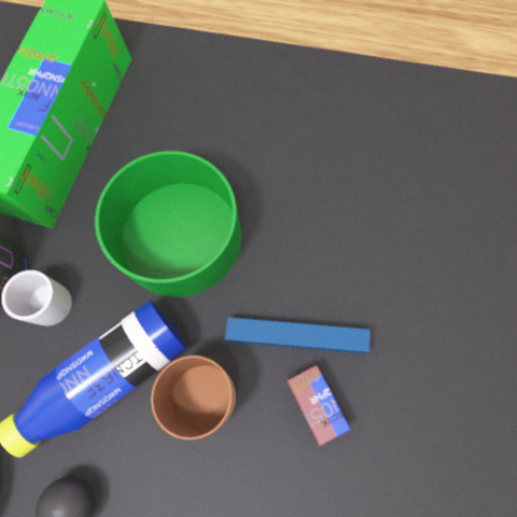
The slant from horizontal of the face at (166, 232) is 0°.
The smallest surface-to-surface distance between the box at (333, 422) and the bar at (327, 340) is 14 millimeters.
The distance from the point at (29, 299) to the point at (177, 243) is 132 millimeters.
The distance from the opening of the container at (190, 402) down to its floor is 49 millimeters.
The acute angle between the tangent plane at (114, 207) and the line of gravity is 1°.
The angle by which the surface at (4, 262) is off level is 90°.
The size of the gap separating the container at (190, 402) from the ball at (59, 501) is 74 millimeters.
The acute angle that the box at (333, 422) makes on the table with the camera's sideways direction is 64°.
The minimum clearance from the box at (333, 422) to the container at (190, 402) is 41 millimeters.
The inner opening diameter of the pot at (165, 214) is 105 millimeters.
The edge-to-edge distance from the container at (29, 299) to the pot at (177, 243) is 50 millimeters.
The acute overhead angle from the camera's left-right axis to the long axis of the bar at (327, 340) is 6°.
